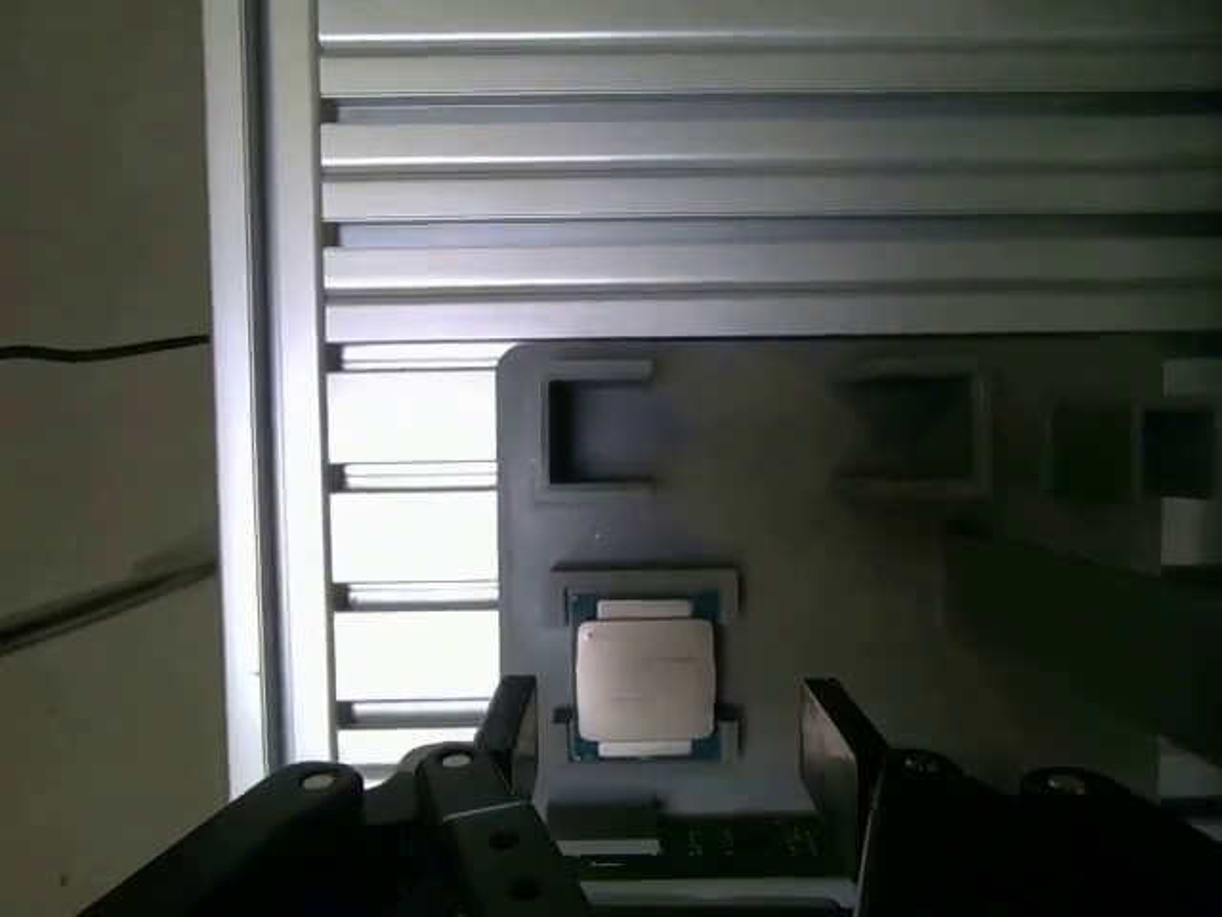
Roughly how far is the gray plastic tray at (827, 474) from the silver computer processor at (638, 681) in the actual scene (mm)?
89 mm.

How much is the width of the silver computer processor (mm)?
42 mm.

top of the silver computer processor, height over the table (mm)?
21 mm.

